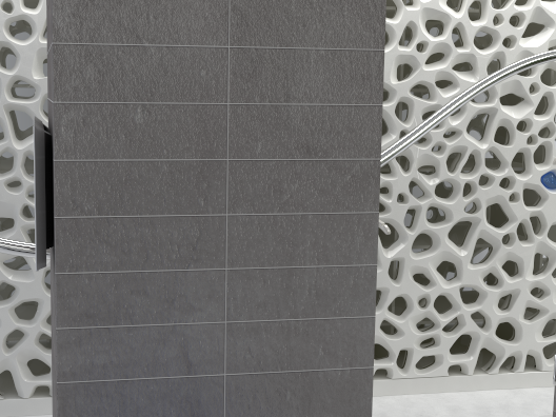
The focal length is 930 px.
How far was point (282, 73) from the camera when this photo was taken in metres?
2.25

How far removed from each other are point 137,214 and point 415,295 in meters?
3.69

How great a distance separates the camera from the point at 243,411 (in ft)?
7.65

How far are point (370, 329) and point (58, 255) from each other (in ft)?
2.64

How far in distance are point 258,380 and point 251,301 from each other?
20 centimetres

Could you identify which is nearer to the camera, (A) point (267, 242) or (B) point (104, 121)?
(B) point (104, 121)

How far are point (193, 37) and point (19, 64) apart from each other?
3001 mm

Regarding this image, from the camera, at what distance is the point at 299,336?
2.34m

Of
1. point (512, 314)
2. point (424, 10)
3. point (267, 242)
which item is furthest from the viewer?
point (512, 314)

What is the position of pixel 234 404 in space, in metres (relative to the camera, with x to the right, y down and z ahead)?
(-0.11, 0.49, 2.32)

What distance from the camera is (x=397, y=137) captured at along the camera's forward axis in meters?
5.51

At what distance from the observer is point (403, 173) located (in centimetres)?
557

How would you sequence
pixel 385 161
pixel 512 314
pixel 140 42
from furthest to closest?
pixel 512 314 > pixel 385 161 > pixel 140 42

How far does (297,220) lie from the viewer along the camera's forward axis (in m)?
2.30

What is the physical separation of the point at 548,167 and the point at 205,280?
3.98 metres

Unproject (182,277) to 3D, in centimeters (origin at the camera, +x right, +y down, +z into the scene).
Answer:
(-23, 17, 225)

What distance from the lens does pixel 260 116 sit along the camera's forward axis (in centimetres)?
225

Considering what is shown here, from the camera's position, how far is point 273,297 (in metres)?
2.31

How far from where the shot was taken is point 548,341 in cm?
594

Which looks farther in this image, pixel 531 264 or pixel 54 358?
pixel 531 264

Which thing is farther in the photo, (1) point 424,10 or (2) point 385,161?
(1) point 424,10

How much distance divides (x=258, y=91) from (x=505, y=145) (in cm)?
377

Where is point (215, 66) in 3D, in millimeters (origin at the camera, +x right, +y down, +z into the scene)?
(-148, -334, 2202)
